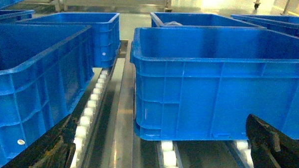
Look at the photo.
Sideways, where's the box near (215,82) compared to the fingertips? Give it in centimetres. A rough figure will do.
11 cm to the right, approximately.
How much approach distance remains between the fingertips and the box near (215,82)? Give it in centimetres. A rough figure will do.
Roughly 20 cm ahead of the tips.
